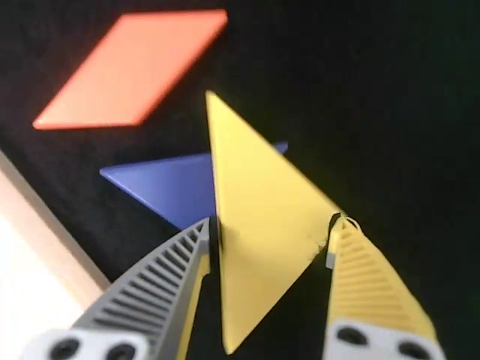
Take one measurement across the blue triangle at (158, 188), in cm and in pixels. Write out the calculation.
Actual span ≈ 2.2 cm
Edges: (155, 160), (163, 217)
Apparent span = √((163 − 155)² + (217 − 160)²) = 58 px
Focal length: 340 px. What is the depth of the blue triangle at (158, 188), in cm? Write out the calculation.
Distance from the camera = focal length × actual span / apparent span = 340 × 2.2 / 58 = 12.9 cm
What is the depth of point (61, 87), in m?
0.122
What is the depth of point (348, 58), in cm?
13.3
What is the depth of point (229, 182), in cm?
12.3
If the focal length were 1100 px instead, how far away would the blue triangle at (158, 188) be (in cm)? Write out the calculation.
Distance from the camera = focal length × actual span / apparent span = 1100 × 2.2 / 58 = 41.7 cm
